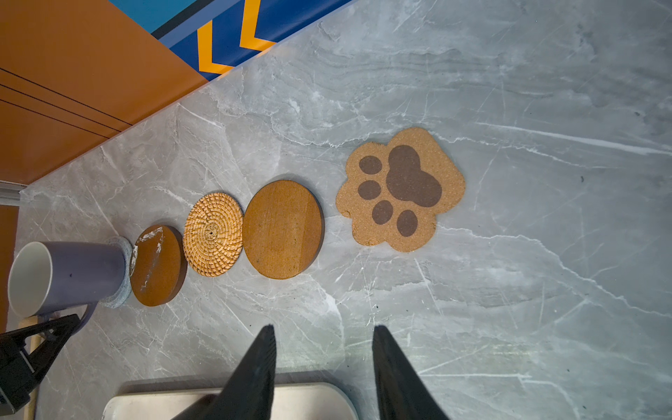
Sweeping sideways from the photo's centre, which direction gets you to the edge without ever passing the grey-white woven coaster at pixel (121, 290), right or left? Answer: Right.
With x growing to the right, is centre_x minus the lavender cup at pixel (69, 277)'s x greater than zero? Answer: Yes.
